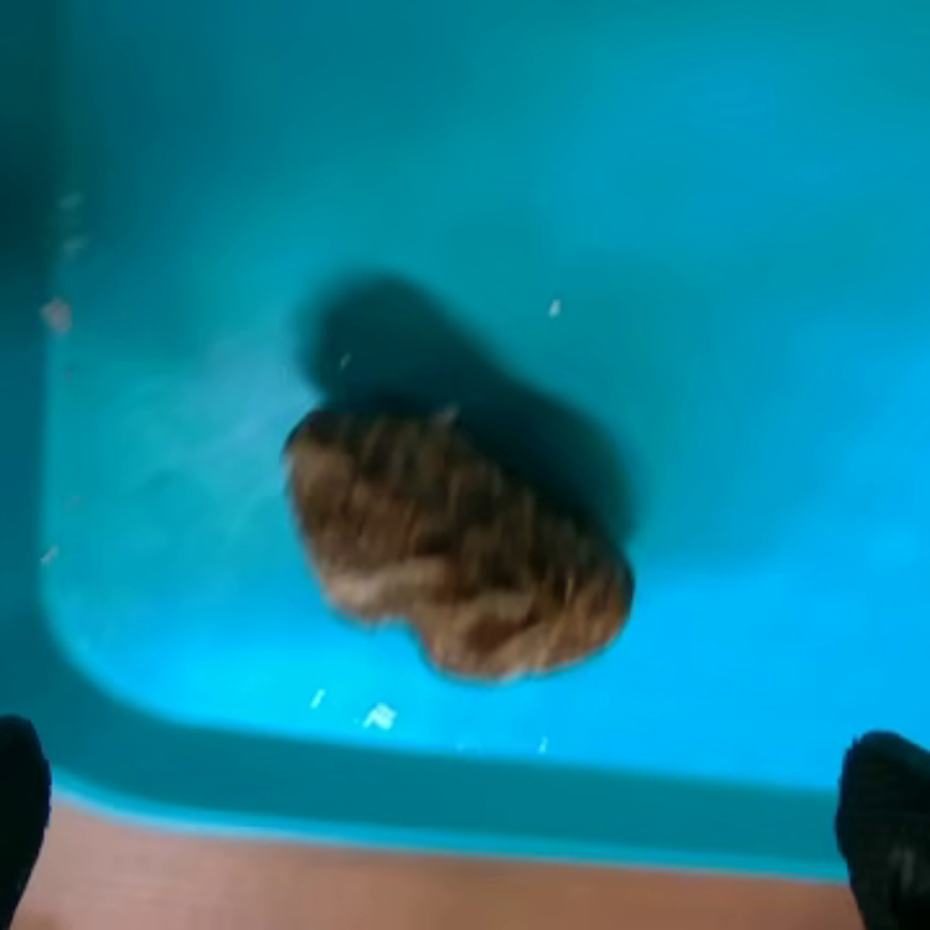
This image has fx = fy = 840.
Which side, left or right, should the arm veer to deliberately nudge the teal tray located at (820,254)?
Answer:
right
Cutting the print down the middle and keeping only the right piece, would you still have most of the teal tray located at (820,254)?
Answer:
yes
